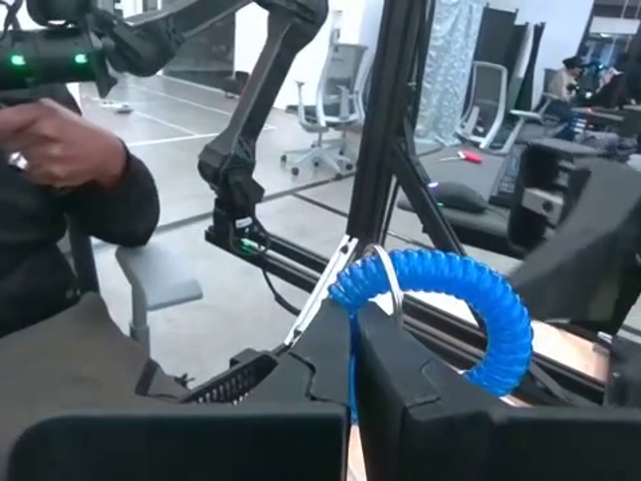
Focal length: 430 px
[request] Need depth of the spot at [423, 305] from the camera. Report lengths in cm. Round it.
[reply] 60 cm
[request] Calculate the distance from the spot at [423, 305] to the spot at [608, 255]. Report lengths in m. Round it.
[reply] 0.44 m
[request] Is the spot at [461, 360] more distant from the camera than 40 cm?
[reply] Yes
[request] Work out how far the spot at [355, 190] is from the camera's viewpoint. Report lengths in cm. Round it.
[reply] 53 cm
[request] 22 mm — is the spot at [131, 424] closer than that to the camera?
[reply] No
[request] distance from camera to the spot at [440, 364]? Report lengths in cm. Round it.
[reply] 7 cm
